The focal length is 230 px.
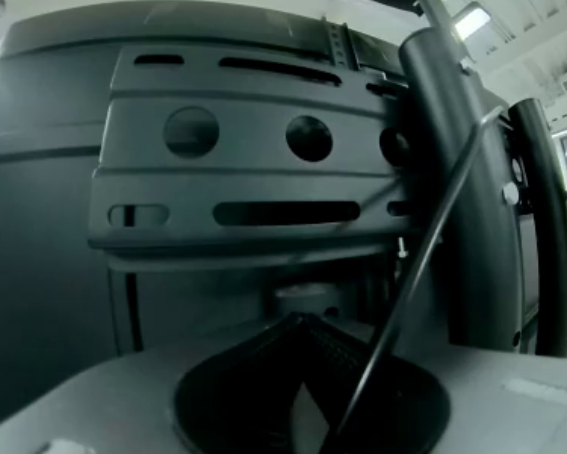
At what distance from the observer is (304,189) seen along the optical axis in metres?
0.12

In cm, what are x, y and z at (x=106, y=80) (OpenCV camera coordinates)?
(-17.7, -13.7, 16.5)

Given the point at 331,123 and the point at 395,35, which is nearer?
the point at 331,123

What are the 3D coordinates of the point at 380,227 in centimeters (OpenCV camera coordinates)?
(5.9, 0.1, 13.1)

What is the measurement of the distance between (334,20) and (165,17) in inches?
62.07

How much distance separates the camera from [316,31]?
25.1 cm

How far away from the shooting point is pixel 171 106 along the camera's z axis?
0.10m

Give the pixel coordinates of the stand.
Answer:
(489, 286)

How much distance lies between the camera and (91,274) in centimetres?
16.0

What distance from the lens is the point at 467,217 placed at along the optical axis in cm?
11.0

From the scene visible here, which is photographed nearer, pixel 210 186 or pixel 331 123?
pixel 210 186

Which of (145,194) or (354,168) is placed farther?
(354,168)

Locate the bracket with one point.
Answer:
(256,171)

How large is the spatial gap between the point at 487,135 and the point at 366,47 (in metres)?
0.27

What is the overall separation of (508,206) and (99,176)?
223 millimetres

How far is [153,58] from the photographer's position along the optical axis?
0.335 feet

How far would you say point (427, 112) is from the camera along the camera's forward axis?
0.407 ft

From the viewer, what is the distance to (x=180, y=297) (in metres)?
0.18

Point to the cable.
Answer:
(424,256)

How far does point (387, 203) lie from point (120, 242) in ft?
0.49
